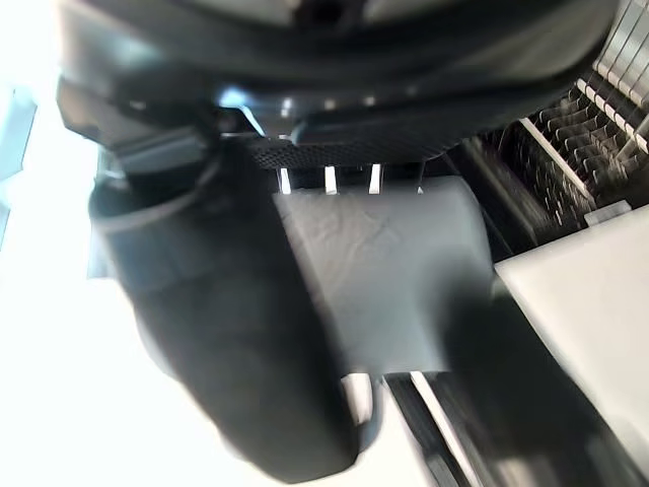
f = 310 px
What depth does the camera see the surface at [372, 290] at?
7.5 cm
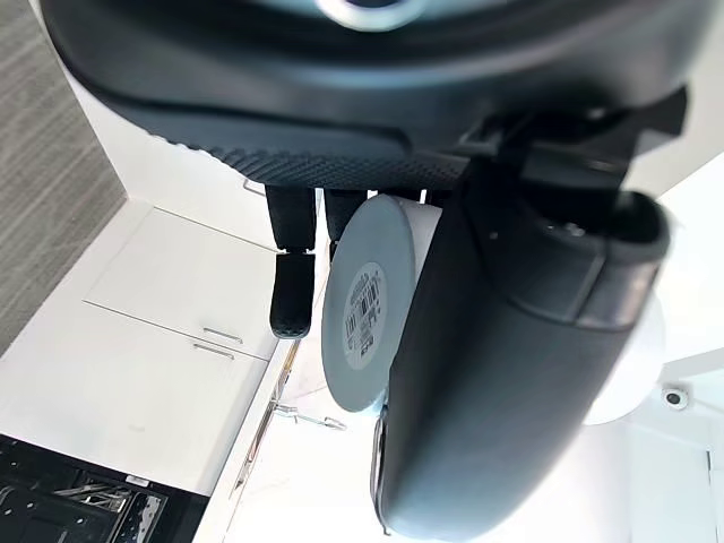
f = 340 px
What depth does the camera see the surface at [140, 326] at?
109.7 cm
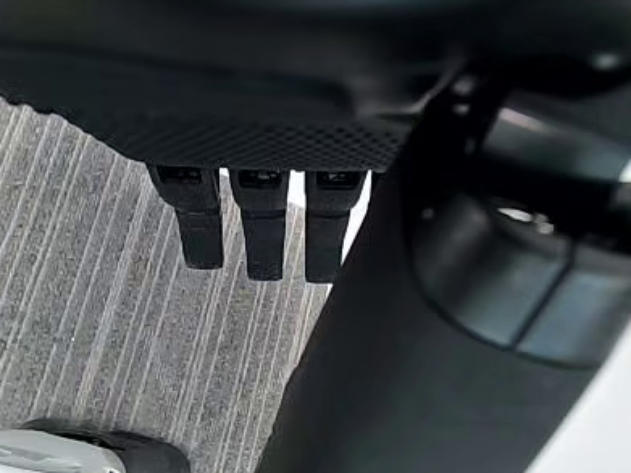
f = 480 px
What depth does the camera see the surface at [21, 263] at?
54.8 cm
